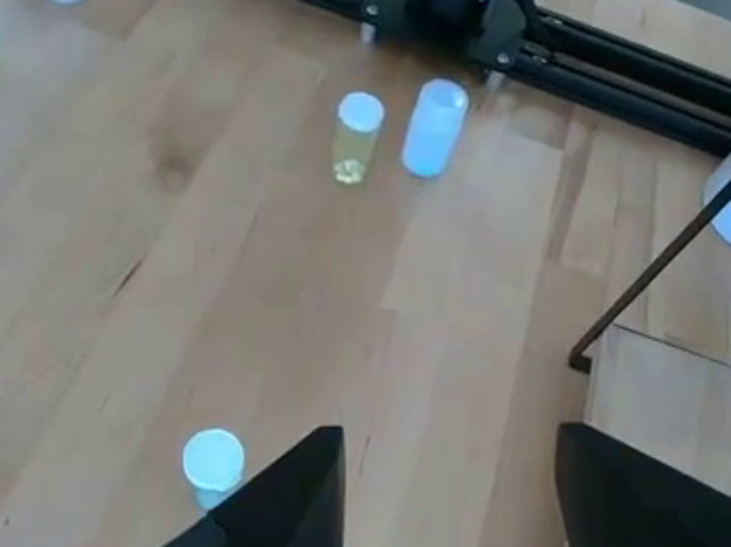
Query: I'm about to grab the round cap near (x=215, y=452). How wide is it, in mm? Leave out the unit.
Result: 26
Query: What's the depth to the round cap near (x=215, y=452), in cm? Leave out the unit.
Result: 30
